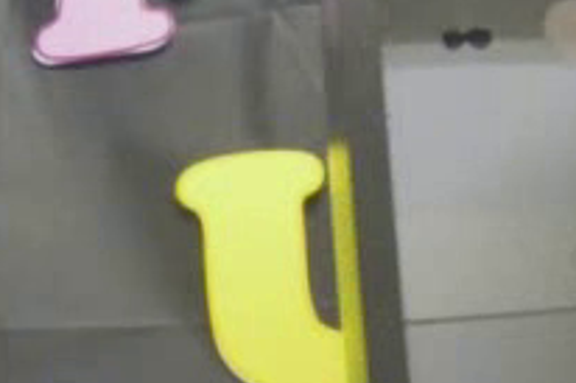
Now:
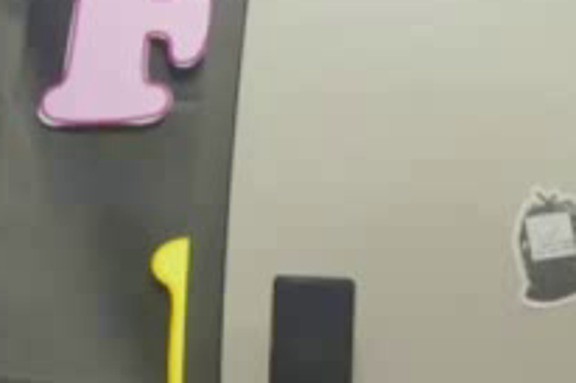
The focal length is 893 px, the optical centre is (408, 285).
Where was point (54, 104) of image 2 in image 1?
[50, 43]
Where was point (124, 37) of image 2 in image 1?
out of view
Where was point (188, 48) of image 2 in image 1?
out of view
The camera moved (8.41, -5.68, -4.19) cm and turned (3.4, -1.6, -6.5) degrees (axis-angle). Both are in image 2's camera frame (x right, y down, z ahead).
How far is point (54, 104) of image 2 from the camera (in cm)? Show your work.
In image 1: (50, 43)
Lens distortion: too large to triangulate
Depth: about 108.4 cm
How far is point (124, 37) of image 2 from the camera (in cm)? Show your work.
In image 1: out of view, so can't triangulate
Depth: about 110.8 cm
